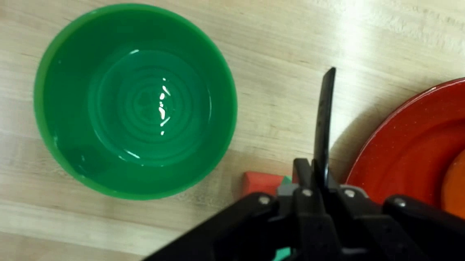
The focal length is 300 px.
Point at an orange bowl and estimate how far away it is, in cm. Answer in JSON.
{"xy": [456, 191], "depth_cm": 25.0}
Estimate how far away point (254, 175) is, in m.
0.248
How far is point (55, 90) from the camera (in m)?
0.190
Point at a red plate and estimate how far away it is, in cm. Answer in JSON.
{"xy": [404, 126], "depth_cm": 25.0}
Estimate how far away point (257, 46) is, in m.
0.245
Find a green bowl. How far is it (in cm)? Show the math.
Pixel: (137, 194)
Opposite edges: (34, 101), (236, 101)
Size in pixels = 236 − 34 = 202 px
Physical size ≈ 12.1 cm
Depth = focal length × physical size / size in pixels = 300 × 12.1 / 202 = 18.0 cm
